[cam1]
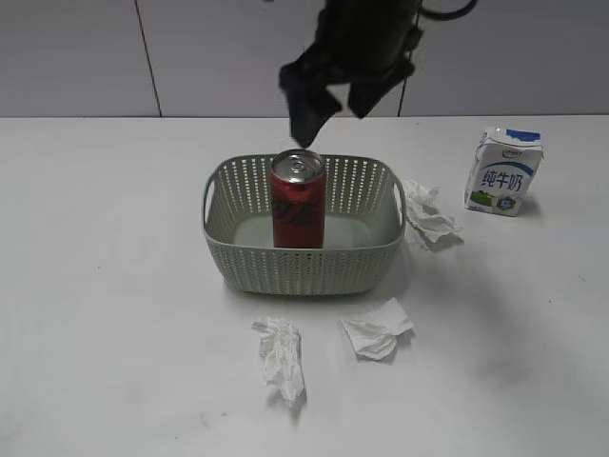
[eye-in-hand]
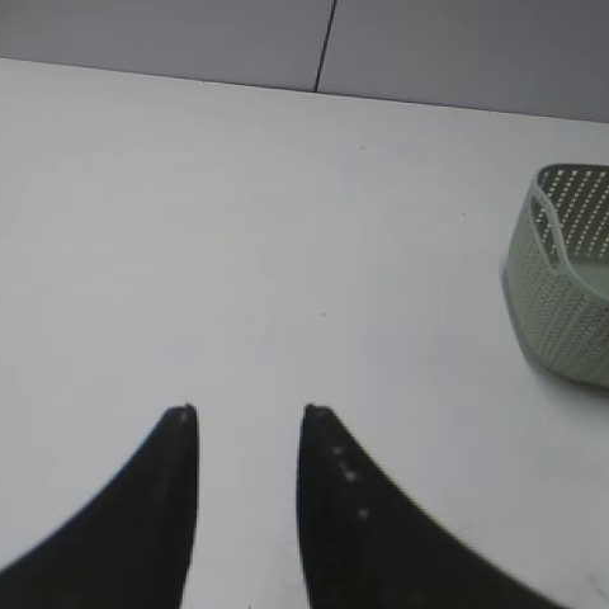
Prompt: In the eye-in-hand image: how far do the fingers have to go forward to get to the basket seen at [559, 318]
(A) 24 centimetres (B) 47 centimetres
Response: (A)

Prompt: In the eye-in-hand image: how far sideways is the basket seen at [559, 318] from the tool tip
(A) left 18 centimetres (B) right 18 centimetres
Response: (B)

